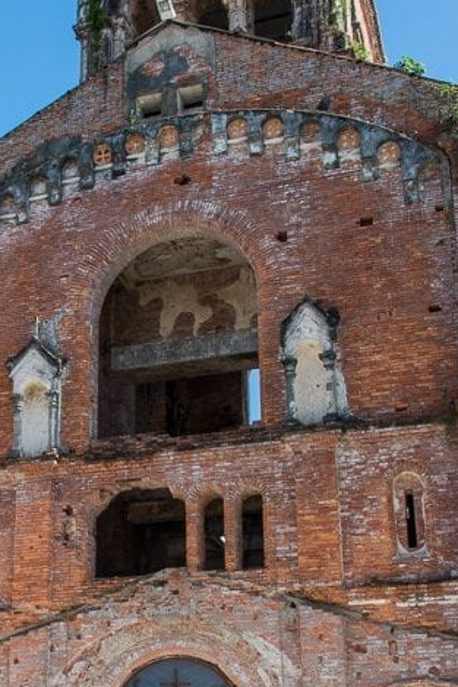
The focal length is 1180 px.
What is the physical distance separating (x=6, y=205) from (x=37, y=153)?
128 cm

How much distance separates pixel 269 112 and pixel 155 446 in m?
6.10

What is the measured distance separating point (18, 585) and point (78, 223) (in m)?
6.46

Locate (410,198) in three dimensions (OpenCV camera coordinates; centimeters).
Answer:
(282, -224, 1914)

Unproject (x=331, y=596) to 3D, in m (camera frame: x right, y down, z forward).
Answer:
(1.43, 3.51, 16.27)

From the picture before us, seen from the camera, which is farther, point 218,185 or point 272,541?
point 218,185

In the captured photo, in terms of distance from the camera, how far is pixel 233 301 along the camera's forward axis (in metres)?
22.0

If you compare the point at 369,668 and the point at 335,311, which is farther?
the point at 335,311

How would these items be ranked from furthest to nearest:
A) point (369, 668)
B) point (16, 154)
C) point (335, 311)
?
point (16, 154)
point (335, 311)
point (369, 668)

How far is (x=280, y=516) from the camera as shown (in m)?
17.1

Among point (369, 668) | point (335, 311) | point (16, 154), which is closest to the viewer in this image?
point (369, 668)

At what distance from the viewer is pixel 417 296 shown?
60.1 ft

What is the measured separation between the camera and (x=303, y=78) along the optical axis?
21.2 meters

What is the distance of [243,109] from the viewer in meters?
20.8

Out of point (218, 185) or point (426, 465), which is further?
point (218, 185)

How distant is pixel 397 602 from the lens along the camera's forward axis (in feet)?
52.7

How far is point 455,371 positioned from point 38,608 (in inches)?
280

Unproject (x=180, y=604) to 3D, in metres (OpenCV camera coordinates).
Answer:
(-0.69, 3.77, 16.85)

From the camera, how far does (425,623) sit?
52.0ft

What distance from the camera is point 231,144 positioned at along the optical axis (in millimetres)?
20429

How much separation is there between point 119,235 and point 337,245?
12.2 feet

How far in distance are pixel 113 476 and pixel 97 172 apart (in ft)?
18.7

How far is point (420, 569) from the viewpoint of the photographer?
53.5 feet
